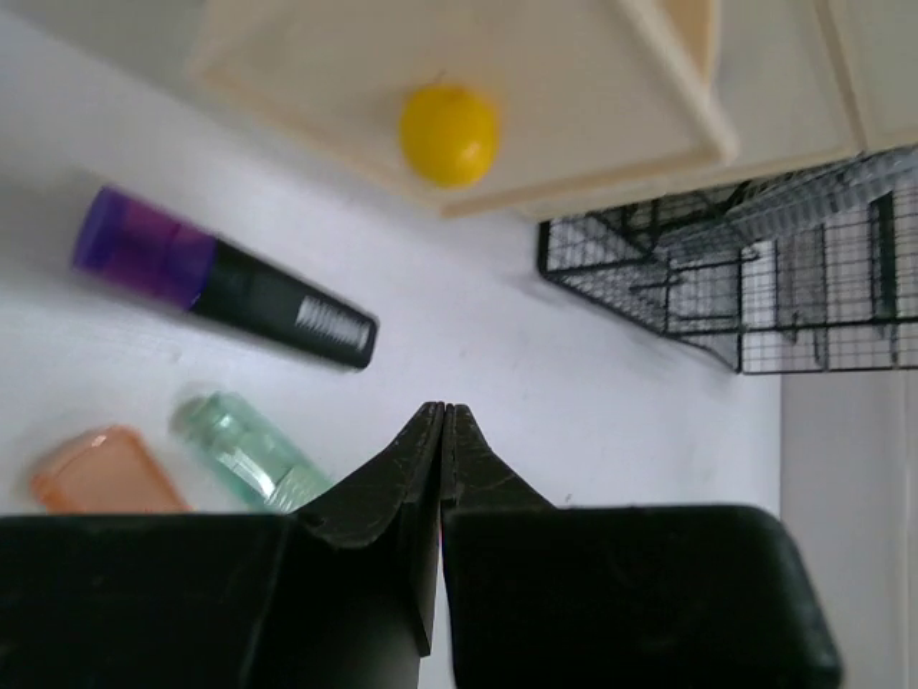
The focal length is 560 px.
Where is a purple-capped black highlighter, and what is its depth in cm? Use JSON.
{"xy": [135, 247], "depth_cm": 15.6}
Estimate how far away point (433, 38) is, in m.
0.09
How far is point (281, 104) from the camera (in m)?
0.11
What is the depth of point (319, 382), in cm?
21.7
